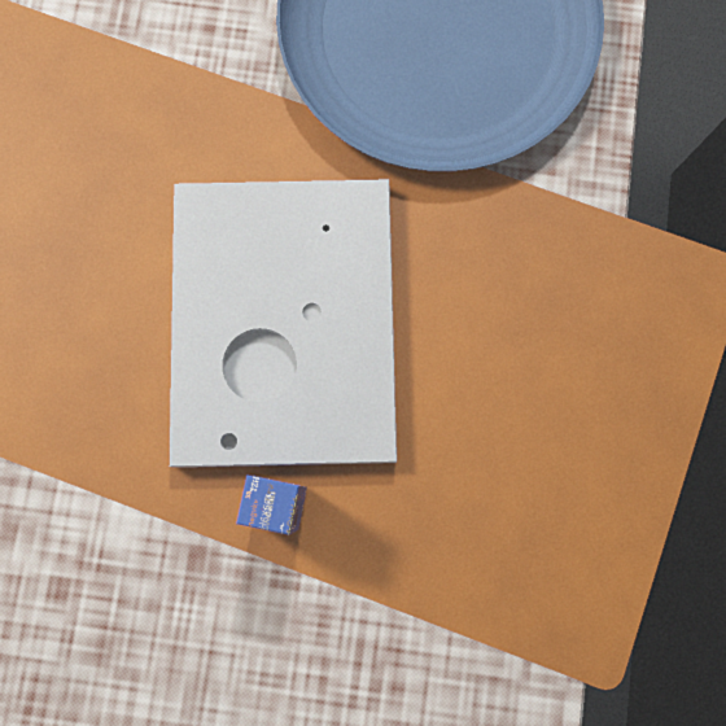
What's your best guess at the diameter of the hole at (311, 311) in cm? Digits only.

1.1

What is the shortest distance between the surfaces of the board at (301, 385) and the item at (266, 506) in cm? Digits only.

0.7

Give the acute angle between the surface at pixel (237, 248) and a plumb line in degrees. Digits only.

90

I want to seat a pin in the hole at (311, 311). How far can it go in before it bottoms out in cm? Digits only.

0.3

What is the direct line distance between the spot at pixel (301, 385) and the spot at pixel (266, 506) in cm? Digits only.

8.4

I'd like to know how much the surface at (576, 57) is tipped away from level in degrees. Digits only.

22

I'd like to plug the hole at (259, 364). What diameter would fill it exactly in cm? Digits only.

4.3

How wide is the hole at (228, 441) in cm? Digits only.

1.0

